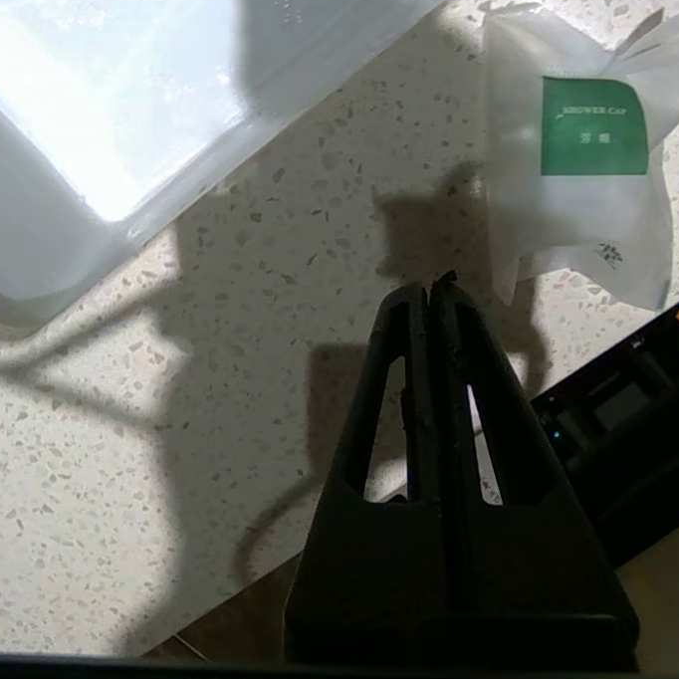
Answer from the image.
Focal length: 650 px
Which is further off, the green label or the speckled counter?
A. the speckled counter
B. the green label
A. the speckled counter
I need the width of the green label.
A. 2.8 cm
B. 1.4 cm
A. 2.8 cm
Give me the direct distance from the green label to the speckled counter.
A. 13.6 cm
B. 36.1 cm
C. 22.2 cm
C. 22.2 cm
